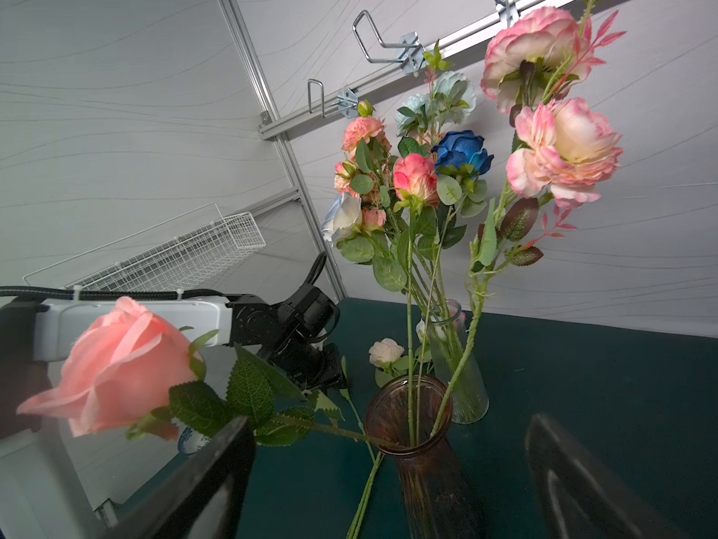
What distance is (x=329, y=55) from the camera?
0.767 meters

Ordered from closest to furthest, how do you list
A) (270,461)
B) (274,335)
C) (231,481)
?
(231,481), (274,335), (270,461)

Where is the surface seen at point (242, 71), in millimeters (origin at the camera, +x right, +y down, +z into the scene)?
(-353, -566, 950)

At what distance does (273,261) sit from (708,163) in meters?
0.991

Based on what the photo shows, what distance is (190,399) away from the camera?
0.160m

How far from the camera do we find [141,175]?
0.768m

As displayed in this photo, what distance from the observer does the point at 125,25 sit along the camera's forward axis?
0.747 metres

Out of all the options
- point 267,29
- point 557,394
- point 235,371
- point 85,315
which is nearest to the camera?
point 235,371

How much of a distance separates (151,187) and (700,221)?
3.668 feet

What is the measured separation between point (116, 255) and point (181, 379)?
2.424ft

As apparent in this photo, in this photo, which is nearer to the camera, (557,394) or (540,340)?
(557,394)

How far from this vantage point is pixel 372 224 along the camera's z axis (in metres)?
0.455

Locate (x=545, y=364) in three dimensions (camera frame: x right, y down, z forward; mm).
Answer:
(376, 179, 578)

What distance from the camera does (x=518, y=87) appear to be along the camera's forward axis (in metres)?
0.226

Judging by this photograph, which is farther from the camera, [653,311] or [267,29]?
[267,29]

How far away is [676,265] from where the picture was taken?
0.484m

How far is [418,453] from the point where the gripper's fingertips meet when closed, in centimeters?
23.9

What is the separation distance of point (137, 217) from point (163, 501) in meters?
0.857

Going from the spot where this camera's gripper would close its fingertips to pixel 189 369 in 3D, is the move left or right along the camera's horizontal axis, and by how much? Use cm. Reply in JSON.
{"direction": "left", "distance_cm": 9.4}

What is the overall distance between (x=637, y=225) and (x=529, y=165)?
0.495 m

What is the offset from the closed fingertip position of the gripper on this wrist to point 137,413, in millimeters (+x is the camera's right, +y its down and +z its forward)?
(-108, 11, 50)

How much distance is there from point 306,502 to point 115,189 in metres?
0.736

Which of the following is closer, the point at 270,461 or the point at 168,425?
the point at 168,425

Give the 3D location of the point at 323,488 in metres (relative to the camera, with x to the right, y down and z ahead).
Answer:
(-0.057, 0.348, 0.529)

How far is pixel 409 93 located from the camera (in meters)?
0.657

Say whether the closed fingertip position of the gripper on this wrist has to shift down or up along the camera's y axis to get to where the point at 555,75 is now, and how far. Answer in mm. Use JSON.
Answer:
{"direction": "up", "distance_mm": 182}

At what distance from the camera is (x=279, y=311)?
491 millimetres
